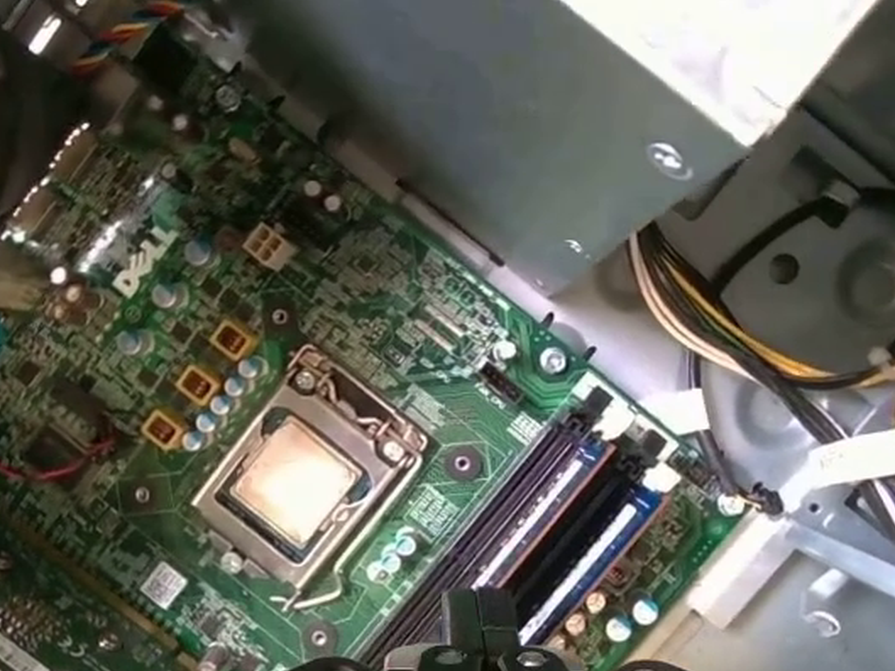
Find the true width of the processor socket at (307, 482).
A: 0.148 metres B: 0.087 metres C: 0.051 metres D: 0.030 metres
C
Distance of the green motherboard at (242, 291) from the lens?
A: 0.463 metres B: 0.214 metres
B
